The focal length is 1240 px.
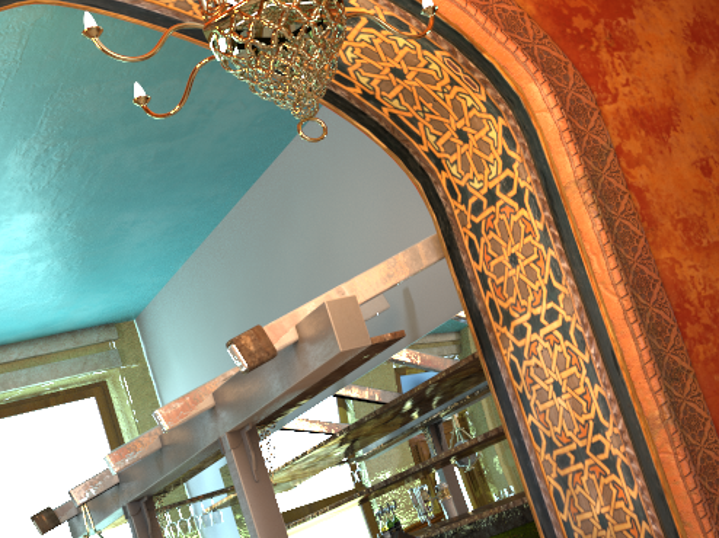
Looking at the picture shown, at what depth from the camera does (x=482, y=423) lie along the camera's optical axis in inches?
300

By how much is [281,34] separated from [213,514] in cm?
727

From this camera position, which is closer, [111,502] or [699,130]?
[699,130]

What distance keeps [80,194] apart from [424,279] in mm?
2616

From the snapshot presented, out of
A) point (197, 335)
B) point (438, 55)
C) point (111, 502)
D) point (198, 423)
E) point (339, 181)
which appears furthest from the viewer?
point (197, 335)

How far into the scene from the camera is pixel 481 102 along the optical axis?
6052 millimetres

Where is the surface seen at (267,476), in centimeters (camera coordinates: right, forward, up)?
(-52, 733, -122)

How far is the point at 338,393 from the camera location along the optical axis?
924 cm

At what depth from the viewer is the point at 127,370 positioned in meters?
12.8

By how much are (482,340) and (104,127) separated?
2.98m

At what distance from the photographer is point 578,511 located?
6.02m

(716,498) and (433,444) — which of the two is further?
(433,444)

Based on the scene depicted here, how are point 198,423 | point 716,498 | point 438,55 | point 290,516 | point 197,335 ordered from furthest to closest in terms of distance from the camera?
point 197,335 > point 290,516 > point 198,423 > point 438,55 > point 716,498

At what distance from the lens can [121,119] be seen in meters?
8.01

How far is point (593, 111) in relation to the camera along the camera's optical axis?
5.91 metres

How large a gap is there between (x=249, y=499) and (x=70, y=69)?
2606 millimetres

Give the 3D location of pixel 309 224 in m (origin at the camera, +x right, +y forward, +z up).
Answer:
(-0.37, 9.30, 0.32)

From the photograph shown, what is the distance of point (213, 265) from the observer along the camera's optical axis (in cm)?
1098

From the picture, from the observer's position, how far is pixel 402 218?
8.15 m

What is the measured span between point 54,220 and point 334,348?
407 cm

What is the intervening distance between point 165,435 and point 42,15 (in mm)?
2927

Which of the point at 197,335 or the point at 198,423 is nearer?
the point at 198,423

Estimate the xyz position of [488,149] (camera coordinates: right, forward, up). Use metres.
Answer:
(0.63, 6.16, 0.59)
